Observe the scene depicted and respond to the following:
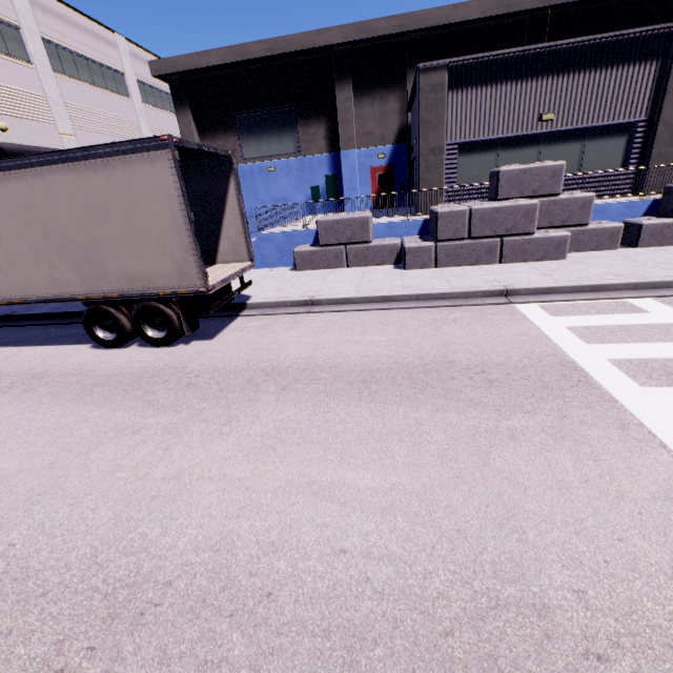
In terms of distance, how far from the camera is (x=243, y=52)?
1864 centimetres

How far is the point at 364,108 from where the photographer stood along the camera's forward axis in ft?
64.0

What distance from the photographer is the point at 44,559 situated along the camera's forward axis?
3.11m

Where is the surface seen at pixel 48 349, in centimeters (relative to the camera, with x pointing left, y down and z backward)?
(708, 32, -829)

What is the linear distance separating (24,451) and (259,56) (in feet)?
72.4

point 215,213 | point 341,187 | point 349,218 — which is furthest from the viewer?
point 341,187

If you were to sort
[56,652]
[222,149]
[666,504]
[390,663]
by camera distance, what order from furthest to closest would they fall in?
[222,149]
[666,504]
[56,652]
[390,663]

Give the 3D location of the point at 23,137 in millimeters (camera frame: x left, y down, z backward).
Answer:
(16996, -10826, -18281)

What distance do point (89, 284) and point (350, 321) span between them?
18.9ft

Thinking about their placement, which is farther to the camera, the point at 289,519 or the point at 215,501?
the point at 215,501

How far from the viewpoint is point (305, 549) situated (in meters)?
2.96

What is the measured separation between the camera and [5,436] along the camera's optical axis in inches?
197

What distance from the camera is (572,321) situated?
686 cm

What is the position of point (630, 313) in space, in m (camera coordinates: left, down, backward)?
(-6.05, -0.47, -6.92)

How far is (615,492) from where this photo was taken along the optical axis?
3.18 meters

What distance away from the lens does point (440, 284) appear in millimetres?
9320

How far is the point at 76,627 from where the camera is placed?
101 inches

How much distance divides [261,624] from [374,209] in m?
21.9

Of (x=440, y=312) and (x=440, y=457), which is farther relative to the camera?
(x=440, y=312)

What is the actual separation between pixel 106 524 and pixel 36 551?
0.58 meters

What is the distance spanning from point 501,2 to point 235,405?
74.8 ft

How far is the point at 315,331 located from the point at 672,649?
21.2ft

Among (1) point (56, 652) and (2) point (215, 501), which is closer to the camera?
(1) point (56, 652)
